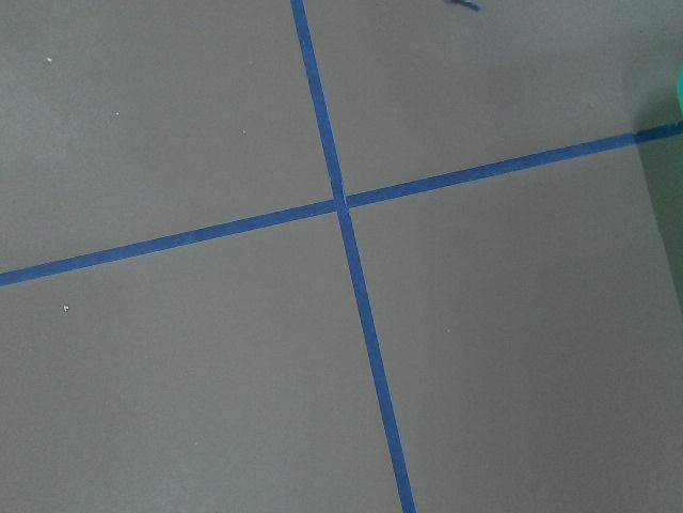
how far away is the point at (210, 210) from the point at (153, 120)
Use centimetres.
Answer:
9.1 cm
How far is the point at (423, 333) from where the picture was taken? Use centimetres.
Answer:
40.6 cm
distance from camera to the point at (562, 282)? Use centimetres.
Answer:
40.3 cm
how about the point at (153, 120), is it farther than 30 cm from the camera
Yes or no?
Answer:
Yes
